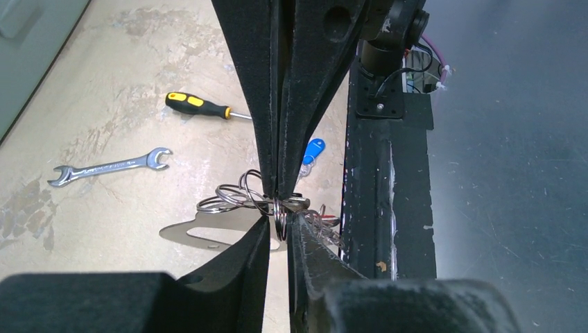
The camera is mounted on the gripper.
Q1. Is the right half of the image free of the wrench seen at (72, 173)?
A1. Yes.

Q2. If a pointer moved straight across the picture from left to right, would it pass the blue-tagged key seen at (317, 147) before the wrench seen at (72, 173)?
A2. No.

